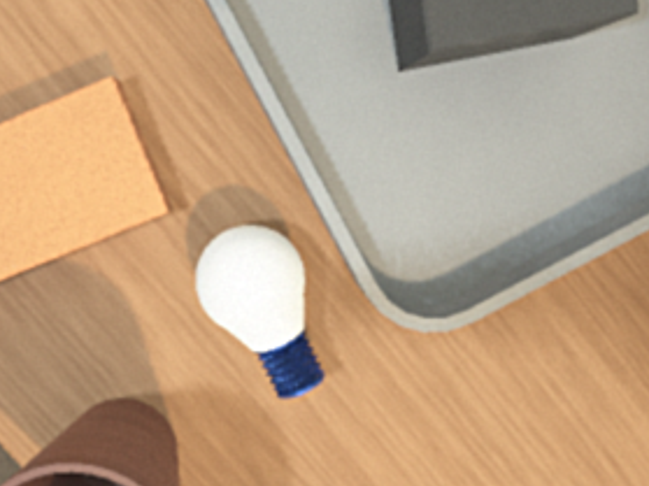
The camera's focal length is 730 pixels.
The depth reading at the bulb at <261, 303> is 31.1 cm.
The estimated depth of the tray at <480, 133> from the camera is 36.0 cm.
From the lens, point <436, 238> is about 36.3 cm away.
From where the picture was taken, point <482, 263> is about 36.6 cm away.
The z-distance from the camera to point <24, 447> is 35.4 cm.
